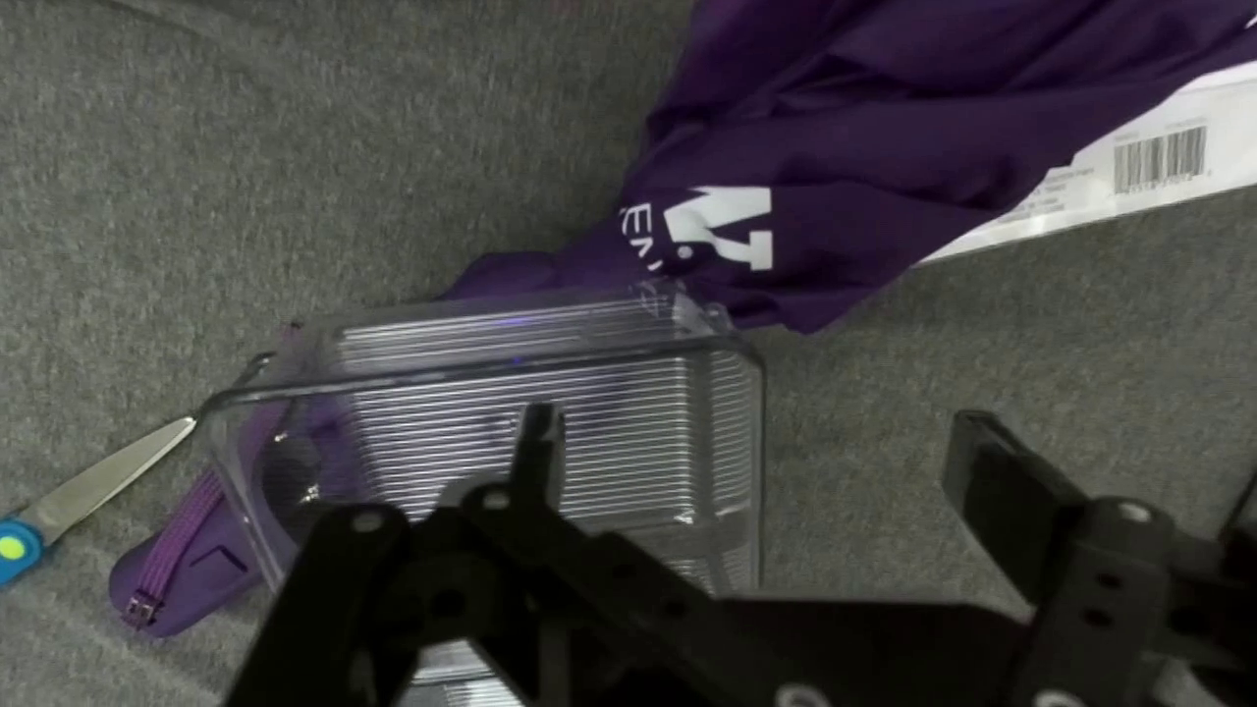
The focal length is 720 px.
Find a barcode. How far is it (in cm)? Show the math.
Location: (1159, 160)
Opposite edges: (1114, 171), (1204, 151)
Apparent size = √((1204 - 1114)² + (171 - 151)²) = 92 px
Real size ≈ 3.3 cm
Distance from the camera = focal length · real size / apparent size = 720 · 3.3 / 92 = 25.8 cm
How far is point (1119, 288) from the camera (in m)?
0.28
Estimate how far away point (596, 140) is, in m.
0.25
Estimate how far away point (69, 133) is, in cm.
24.1
